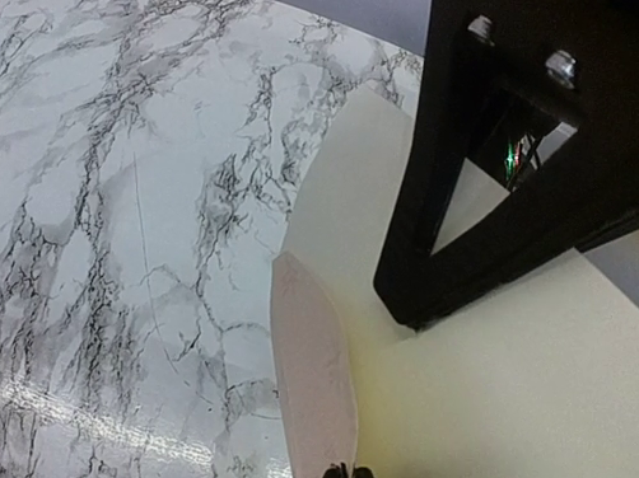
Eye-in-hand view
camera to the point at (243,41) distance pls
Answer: 45.5 cm
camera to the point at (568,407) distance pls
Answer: 6.6 cm
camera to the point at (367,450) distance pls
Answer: 9.8 cm
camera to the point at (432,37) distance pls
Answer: 8.5 cm
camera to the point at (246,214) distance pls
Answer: 34.0 cm
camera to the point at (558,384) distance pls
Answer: 6.9 cm
